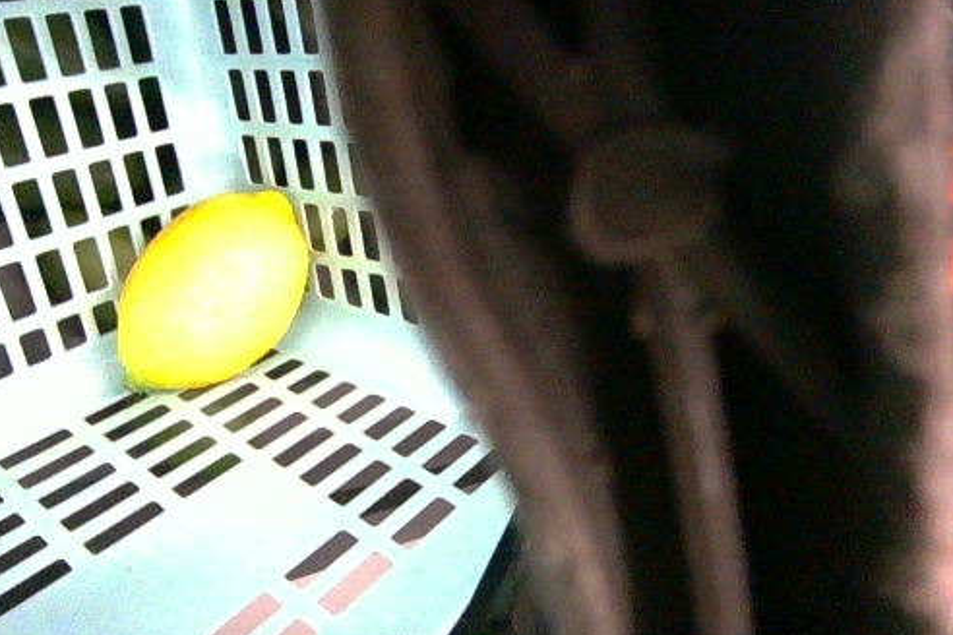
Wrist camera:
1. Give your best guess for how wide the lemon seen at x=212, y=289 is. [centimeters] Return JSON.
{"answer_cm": 7.3}
